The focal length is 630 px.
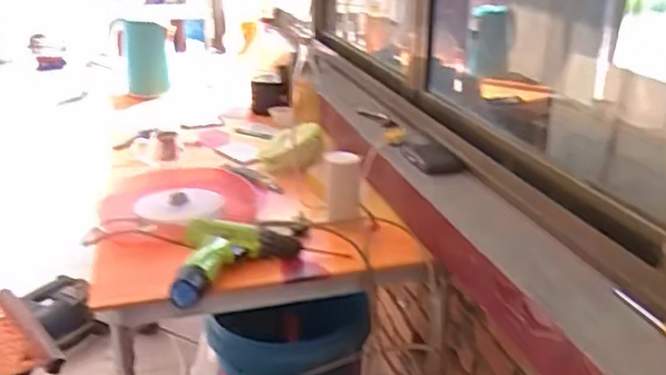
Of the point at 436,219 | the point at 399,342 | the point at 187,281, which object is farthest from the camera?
the point at 399,342

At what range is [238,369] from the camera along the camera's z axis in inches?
44.50

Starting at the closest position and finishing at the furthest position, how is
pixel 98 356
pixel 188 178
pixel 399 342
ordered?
pixel 188 178, pixel 399 342, pixel 98 356

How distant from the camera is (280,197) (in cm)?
122.6

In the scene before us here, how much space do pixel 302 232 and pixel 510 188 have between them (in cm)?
34.4

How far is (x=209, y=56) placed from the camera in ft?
8.139

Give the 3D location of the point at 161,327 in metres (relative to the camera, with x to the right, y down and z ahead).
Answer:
(-0.452, 0.371, 1.688)

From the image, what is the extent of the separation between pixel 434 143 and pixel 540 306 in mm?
534

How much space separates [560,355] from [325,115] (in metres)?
0.975

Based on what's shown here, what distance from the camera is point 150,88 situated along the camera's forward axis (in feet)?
6.775

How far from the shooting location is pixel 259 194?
1.238m

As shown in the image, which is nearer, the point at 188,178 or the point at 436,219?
the point at 436,219

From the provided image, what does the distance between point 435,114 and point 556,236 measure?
0.491 m

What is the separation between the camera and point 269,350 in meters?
1.101

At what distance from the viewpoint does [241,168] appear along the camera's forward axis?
53.88 inches

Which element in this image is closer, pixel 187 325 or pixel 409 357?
pixel 409 357

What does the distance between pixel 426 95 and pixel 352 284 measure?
483 mm

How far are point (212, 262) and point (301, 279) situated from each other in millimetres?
135

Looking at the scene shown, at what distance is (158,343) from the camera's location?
165.7cm

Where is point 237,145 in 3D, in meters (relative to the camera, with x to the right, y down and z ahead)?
(-0.229, -0.101, 1.532)

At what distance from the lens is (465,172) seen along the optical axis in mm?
1065

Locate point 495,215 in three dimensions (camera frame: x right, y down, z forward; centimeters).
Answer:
(24.7, 4.2, 94.2)

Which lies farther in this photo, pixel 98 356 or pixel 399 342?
pixel 98 356
